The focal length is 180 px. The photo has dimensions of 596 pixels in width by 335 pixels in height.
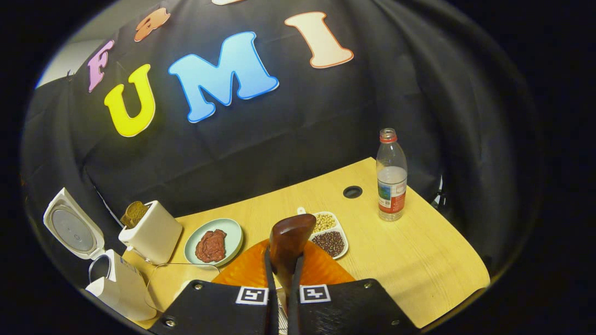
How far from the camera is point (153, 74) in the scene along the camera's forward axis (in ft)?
1.338

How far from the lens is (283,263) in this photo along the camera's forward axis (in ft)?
0.332

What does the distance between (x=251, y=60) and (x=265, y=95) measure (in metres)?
0.153

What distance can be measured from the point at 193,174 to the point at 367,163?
2.115ft

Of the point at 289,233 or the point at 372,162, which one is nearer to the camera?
the point at 289,233

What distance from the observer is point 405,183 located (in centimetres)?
29.3

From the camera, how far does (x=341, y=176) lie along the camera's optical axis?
55.4cm

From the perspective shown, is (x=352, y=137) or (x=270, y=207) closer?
(x=270, y=207)

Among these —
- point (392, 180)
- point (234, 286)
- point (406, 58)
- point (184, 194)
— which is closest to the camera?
point (234, 286)

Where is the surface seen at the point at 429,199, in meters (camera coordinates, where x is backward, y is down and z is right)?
(-0.602, 0.160, 0.585)

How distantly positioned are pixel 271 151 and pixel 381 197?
1.332ft

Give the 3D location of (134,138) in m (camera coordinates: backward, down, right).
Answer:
(-0.482, -0.138, -0.674)

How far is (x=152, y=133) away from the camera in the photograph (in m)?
0.500

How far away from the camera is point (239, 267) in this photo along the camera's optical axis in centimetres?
8.8

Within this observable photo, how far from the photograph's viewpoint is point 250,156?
0.602m

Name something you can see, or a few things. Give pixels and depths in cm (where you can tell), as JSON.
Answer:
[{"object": "wooden spoon", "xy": [288, 246], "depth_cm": 9.8}, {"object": "rice cooker", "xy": [112, 288]}, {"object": "cooker lid", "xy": [72, 230]}, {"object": "water bottle", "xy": [391, 176]}, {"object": "white chopstick holder", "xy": [151, 233], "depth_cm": 35.3}]

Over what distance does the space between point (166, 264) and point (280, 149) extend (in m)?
0.606

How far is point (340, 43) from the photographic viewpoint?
471mm
